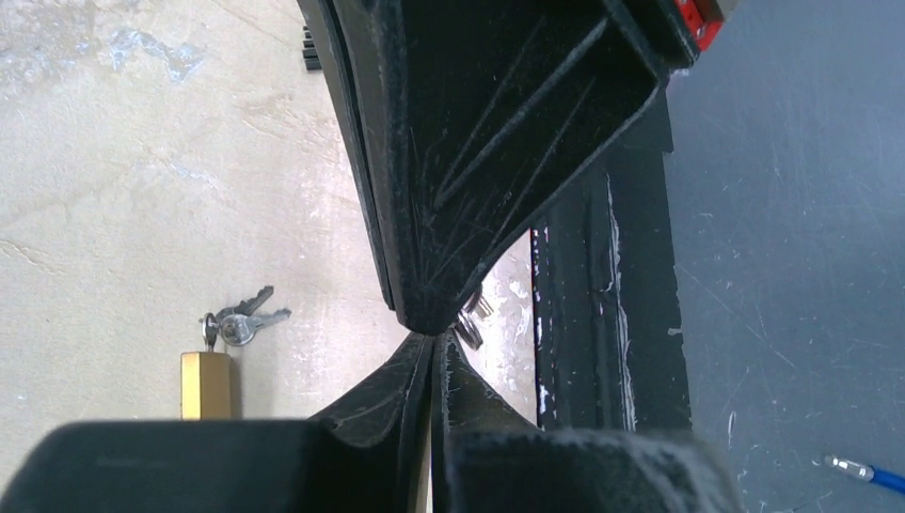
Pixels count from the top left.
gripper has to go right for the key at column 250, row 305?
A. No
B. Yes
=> A
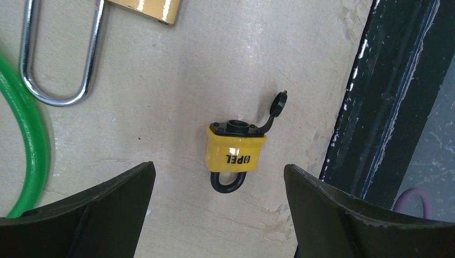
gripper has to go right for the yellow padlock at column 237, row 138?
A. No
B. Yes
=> B
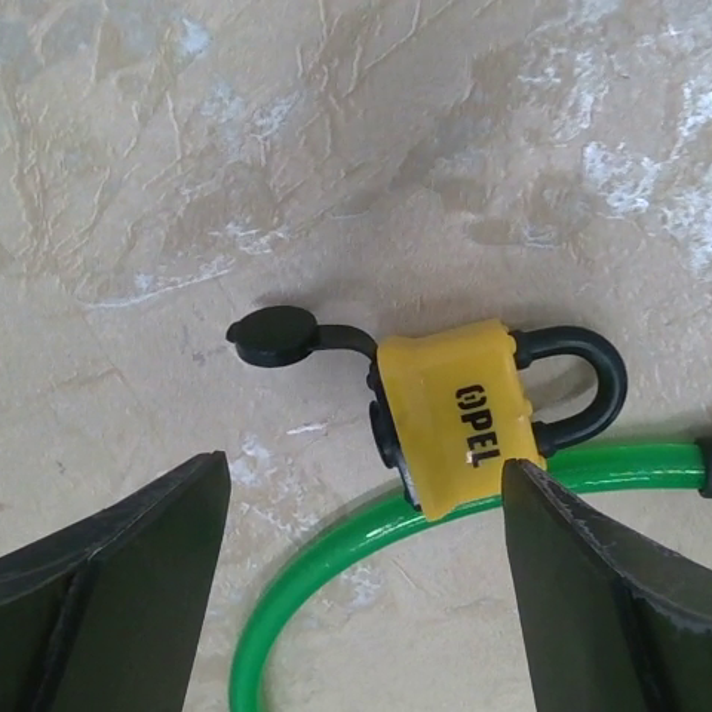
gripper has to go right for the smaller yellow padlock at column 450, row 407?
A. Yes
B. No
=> A
